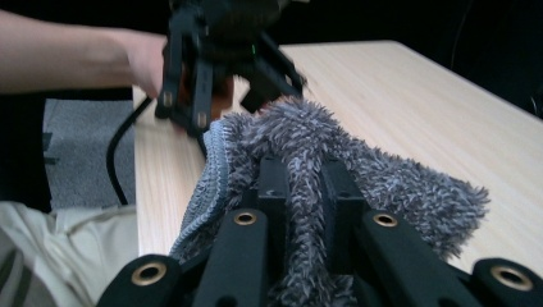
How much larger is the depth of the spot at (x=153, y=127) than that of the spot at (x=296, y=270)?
about 0.267 m
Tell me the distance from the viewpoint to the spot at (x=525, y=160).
about 0.360 m
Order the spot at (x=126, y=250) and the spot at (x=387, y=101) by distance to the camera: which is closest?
the spot at (x=126, y=250)
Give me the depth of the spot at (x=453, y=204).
about 0.091 m
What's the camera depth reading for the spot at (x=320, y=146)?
about 0.092 m
